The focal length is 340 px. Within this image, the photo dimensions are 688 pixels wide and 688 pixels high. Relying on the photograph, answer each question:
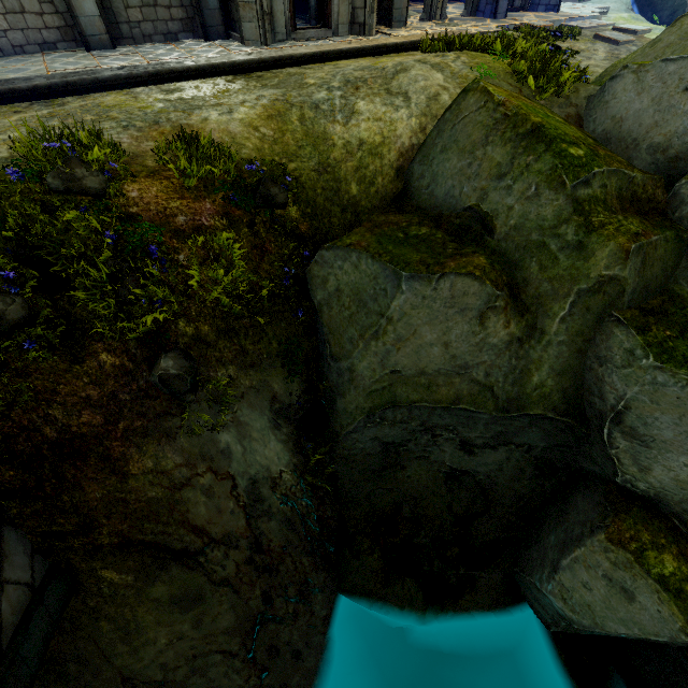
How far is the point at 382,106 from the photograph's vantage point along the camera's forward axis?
7246 millimetres

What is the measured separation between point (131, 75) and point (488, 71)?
7745 millimetres

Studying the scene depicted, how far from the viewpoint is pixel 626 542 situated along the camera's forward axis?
16.2ft

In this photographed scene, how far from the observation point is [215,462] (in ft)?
17.9

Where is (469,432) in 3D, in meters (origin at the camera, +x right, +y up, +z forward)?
(2.39, -1.69, 6.57)

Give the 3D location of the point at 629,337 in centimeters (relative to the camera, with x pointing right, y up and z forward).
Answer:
(381, 9, 460)

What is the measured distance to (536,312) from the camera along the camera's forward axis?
17.4 feet

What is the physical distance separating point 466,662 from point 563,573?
5.69 m

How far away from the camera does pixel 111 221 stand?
4.93 meters

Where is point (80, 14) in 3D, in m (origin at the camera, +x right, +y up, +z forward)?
(-6.72, 8.39, 8.76)

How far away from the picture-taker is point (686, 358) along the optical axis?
427 centimetres

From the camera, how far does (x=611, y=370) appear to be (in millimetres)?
4734

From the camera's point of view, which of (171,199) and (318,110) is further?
(318,110)

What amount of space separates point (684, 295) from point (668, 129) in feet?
9.12

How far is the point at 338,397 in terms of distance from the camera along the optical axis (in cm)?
662

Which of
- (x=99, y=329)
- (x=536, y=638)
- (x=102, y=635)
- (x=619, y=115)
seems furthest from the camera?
(x=536, y=638)

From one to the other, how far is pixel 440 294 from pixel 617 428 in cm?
311

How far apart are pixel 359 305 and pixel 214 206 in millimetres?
2935

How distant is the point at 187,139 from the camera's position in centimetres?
582

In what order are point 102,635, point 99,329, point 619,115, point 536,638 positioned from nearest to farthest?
1. point 99,329
2. point 102,635
3. point 619,115
4. point 536,638

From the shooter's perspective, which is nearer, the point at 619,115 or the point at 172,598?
the point at 172,598

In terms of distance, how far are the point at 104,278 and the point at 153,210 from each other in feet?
4.23
